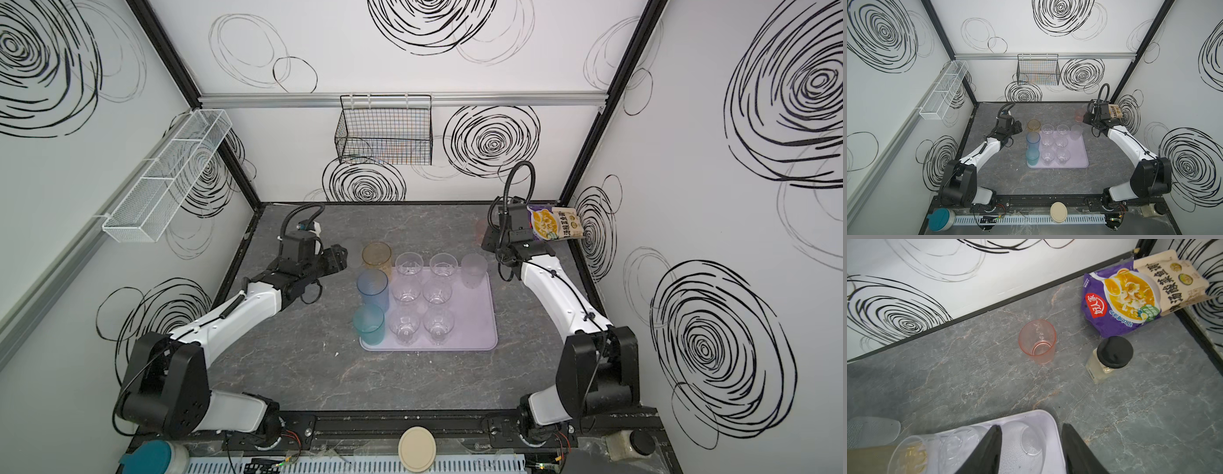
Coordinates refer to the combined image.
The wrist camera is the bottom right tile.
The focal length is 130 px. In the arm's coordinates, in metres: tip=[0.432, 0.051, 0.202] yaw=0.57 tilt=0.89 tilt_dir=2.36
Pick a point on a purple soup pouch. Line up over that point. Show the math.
Purple soup pouch: at (1132, 300)
Spot straight below the gripper: (1054, 420)
Error right in the picture ~ 0.191 m
Error up in the picture ~ 0.226 m
Picture right, in the arm's axes = (cos(yaw), sin(yaw)) = (cos(0.57), sin(0.57)) = (0.842, 0.540)
Picture up, in the arm's axes = (-sin(yaw), cos(yaw)) = (-0.540, 0.842)
Move = error right * picture right + error up * picture up = 0.191 * (0.842, 0.540) + 0.226 * (-0.540, 0.842) = (0.039, 0.293) m
Goal = tip + move = (0.432, 0.051) + (0.039, 0.293) = (0.471, 0.344) m
Distance to move = sqrt(0.039**2 + 0.293**2) = 0.296 m
Lined up to begin with (within 0.02 m)? 0.296 >= 0.02, so no
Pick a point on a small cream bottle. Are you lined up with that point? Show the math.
Small cream bottle: at (1109, 359)
Spot straight below the gripper: (1054, 420)
Error right in the picture ~ 0.091 m
Error up in the picture ~ 0.075 m
Picture right, in the arm's axes = (cos(yaw), sin(yaw)) = (cos(0.57), sin(0.57)) = (0.842, 0.540)
Picture up, in the arm's axes = (-sin(yaw), cos(yaw)) = (-0.540, 0.842)
Move = error right * picture right + error up * picture up = 0.091 * (0.842, 0.540) + 0.075 * (-0.540, 0.842) = (0.036, 0.112) m
Goal = tip + move = (0.432, 0.051) + (0.036, 0.112) = (0.468, 0.163) m
Distance to move = sqrt(0.036**2 + 0.112**2) = 0.118 m
Lined up (within 0.02 m)? 0.118 >= 0.02, so no
